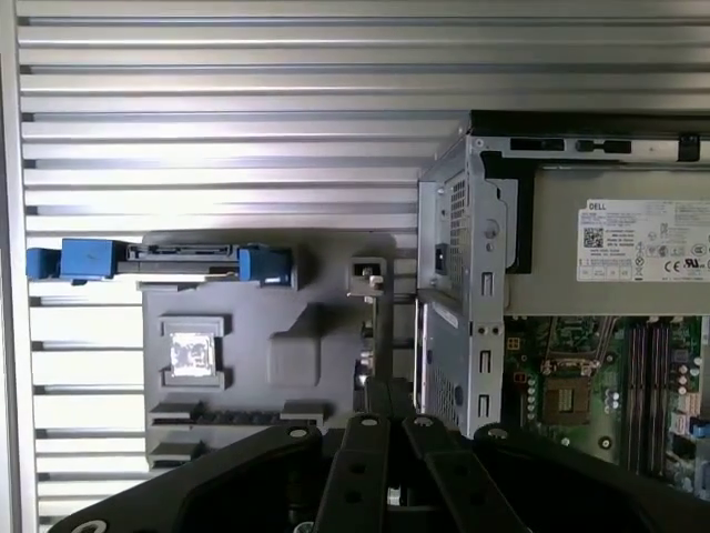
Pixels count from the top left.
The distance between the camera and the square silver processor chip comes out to 36.5 cm.
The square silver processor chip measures 3.6 cm across.
